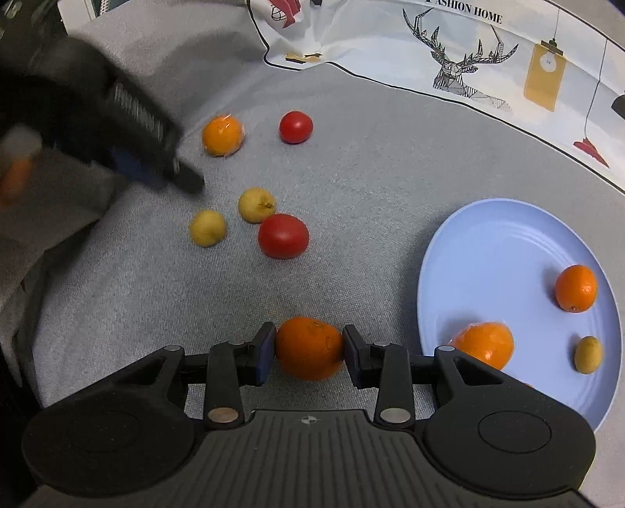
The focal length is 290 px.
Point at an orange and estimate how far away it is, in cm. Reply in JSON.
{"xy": [309, 346], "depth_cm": 12.3}
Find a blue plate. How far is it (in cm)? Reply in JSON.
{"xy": [493, 262], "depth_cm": 19.4}
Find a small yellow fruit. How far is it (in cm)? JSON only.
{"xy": [207, 228], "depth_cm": 20.1}
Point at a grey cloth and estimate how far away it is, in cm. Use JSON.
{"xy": [389, 161], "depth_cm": 25.3}
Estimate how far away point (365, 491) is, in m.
0.037
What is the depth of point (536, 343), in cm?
15.9
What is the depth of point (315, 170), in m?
0.249
